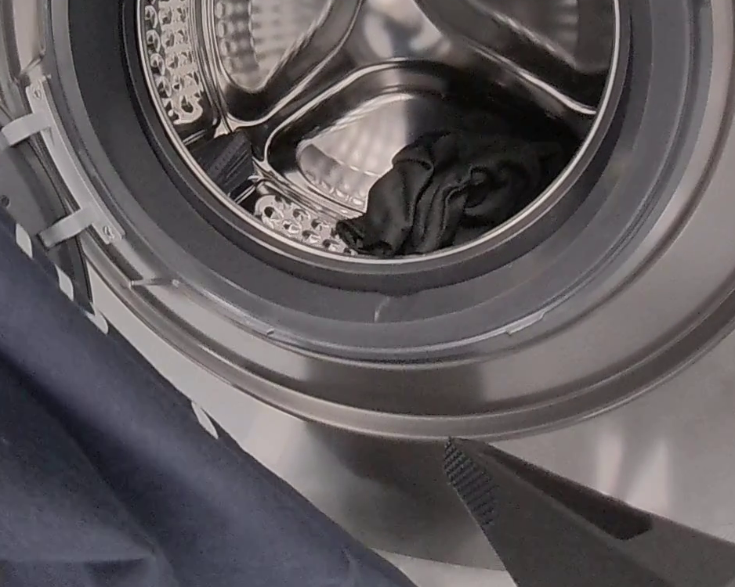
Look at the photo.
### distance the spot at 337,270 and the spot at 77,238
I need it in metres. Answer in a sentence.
Taking depth into account, the spot at 337,270 and the spot at 77,238 are 0.192 m apart.

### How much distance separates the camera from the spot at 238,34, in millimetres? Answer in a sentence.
From where the picture was taken, the spot at 238,34 is about 419 mm away.

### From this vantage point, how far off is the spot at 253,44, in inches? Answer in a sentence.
Looking through the camera, the spot at 253,44 is about 16.7 in away.

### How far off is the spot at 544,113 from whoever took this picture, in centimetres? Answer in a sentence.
Relative to the camera, the spot at 544,113 sits at a depth of 39.6 cm.

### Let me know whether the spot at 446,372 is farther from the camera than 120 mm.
yes

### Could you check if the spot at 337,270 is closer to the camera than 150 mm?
no

